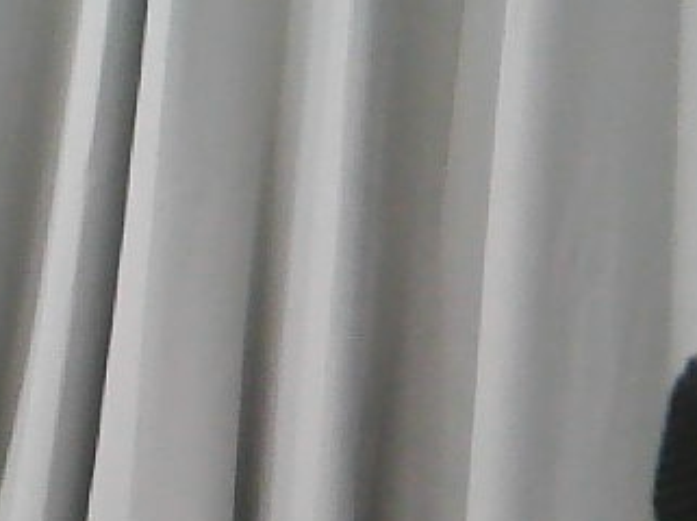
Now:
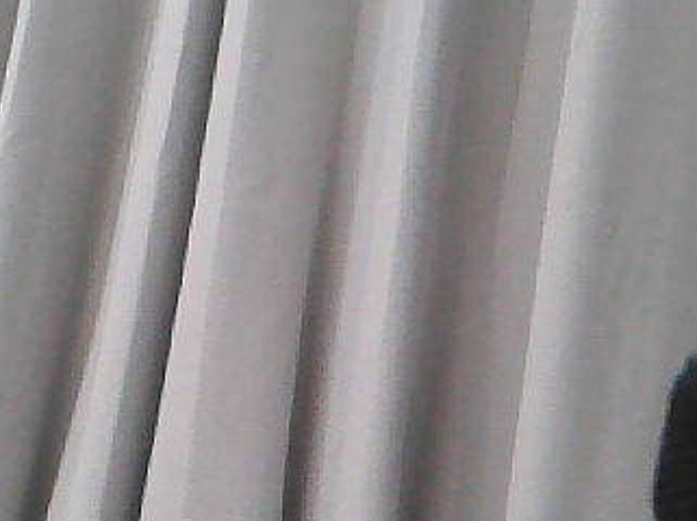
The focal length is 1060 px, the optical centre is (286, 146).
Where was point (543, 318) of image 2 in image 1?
[491, 313]
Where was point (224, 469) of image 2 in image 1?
[169, 494]
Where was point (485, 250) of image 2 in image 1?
[428, 248]
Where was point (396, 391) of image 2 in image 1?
[344, 400]
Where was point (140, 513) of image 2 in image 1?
out of view
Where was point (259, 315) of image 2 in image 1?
[198, 330]
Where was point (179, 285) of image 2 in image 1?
[113, 303]
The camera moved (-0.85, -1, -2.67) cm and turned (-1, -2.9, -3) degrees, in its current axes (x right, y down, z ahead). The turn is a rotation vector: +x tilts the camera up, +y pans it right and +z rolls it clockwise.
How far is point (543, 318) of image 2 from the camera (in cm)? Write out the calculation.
Same point in image 1: (491, 313)
Lens distortion: small
With the camera's turn undone = (491, 313) rotated by (1, 2.9, 3) degrees = (538, 308)
Parallax in y = 308 - 318 = -10 px
Pixels from centre = 308 - 146 = 162 px
Depth = (focal length · move down - pixels from centre · move ahead) / parallax = (1060 · (-1) - 162 · (-2.67)) / (-10) = (-1060 - (-432.54)) / (-10) = -627.46 / (-10) = 62.7 cm
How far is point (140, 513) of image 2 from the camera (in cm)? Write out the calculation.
Same point in image 1: out of view, so can't triangulate
Estimated depth ≈ 70.5 cm
